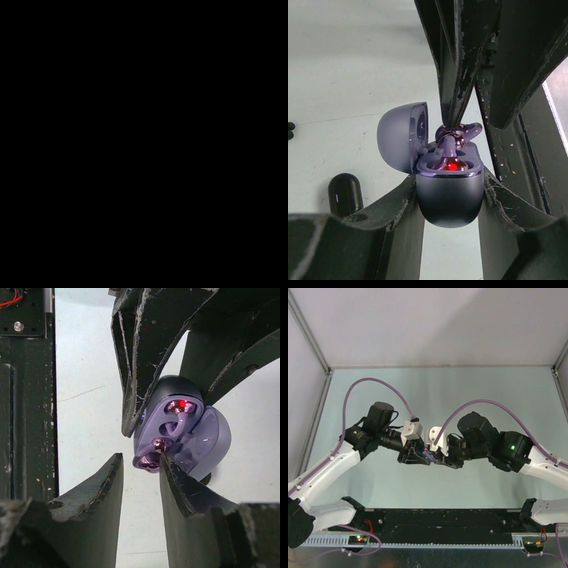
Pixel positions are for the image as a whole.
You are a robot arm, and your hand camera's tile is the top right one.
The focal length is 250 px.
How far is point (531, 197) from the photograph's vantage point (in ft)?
1.16

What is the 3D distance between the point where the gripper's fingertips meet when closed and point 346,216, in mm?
222

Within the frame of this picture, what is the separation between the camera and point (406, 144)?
95 millimetres

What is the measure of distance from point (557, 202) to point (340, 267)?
0.37 m

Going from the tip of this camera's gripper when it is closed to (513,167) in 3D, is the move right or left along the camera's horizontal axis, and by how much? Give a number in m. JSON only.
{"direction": "right", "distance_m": 0.116}

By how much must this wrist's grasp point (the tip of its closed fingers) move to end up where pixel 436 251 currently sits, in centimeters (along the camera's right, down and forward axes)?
(-0.4, 12.6, 17.8)

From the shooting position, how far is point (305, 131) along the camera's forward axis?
38.9 cm

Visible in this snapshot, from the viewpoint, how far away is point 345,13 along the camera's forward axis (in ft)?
1.60

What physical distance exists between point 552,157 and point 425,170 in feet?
1.13

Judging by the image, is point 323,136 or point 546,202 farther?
point 323,136

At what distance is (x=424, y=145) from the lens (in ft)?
0.38

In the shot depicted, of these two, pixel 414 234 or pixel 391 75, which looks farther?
pixel 391 75

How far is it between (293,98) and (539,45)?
409 mm

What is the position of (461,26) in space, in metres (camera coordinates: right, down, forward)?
(0.011, -0.037, 0.080)

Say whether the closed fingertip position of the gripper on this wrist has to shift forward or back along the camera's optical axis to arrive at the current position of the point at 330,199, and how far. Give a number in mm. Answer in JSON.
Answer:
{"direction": "forward", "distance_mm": 184}

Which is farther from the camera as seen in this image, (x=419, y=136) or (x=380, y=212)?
(x=419, y=136)

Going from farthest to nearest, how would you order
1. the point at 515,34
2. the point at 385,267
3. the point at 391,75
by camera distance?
the point at 391,75 → the point at 515,34 → the point at 385,267

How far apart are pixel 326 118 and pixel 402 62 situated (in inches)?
6.17

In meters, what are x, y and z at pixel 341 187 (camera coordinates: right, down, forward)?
(-0.110, 0.061, 0.336)

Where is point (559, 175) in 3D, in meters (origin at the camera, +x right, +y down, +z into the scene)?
(0.203, 0.054, 0.366)

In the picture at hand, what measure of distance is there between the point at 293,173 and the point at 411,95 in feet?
0.67

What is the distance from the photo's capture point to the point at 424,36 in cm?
47.3

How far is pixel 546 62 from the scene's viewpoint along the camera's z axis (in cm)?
8.9

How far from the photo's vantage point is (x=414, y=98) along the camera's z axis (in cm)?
41.8

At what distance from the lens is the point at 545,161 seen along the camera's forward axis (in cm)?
37.4

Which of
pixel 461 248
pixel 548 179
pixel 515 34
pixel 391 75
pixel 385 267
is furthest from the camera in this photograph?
pixel 391 75
